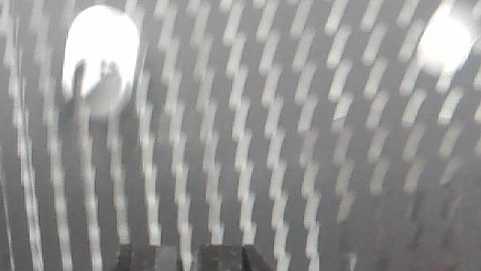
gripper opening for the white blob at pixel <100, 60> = 3.7 cm
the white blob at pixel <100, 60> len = 5.6 cm
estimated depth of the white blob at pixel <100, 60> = 27.7 cm
